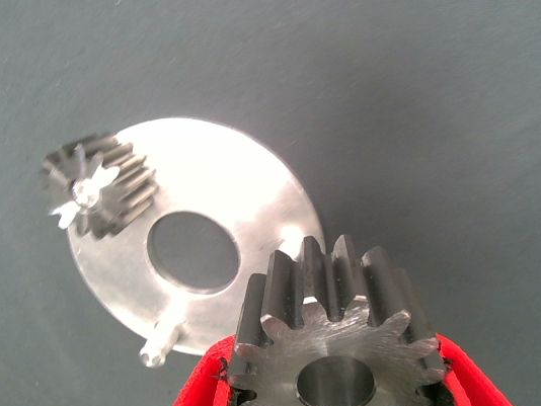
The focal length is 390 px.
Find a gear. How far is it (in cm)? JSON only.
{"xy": [336, 354], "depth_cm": 7.2}
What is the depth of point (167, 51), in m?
0.16
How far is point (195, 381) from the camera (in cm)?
7.3
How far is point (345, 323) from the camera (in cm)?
6.9
